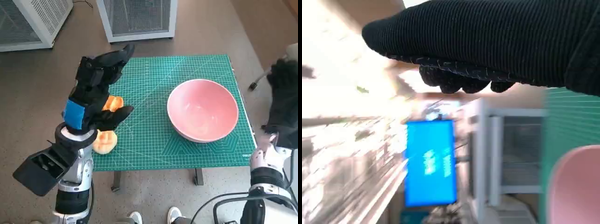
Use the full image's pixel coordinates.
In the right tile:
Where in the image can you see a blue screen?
(430, 161)

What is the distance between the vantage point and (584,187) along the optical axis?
0.191 m

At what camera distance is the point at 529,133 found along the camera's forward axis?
1204mm

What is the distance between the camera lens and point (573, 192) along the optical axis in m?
0.195

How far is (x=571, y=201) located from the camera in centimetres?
19.6
